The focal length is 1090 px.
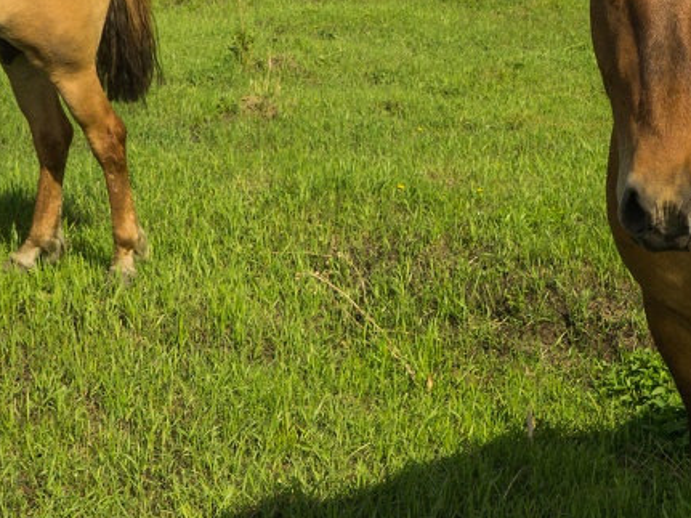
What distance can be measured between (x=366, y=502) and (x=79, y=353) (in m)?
2.04

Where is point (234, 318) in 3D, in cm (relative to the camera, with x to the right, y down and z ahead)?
(-61, 32, 609)

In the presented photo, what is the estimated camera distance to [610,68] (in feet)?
8.85

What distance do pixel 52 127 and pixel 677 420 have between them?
467cm

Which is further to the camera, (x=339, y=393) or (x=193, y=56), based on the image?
(x=193, y=56)

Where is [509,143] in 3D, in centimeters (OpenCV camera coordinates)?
(142, -101, 946)

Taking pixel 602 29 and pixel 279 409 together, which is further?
pixel 279 409

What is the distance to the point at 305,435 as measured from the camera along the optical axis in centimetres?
502

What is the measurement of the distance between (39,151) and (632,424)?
4.41 metres

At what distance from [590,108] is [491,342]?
18.6 feet

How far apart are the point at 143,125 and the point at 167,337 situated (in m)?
5.13

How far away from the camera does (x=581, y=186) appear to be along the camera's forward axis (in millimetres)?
7770

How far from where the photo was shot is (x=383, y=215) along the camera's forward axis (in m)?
7.29

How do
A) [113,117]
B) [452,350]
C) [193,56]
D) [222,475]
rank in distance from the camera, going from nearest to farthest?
[222,475] < [452,350] < [113,117] < [193,56]

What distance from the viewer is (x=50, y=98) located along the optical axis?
7.58 metres

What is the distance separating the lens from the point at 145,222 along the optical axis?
771cm

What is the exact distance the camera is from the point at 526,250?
21.4ft

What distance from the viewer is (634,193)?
2466mm

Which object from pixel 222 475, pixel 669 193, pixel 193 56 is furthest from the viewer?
pixel 193 56

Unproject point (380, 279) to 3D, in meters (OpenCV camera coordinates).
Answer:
(0.21, 0.12, 6.42)

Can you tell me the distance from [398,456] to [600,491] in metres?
0.88

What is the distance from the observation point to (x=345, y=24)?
1564 cm

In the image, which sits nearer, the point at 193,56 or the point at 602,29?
the point at 602,29
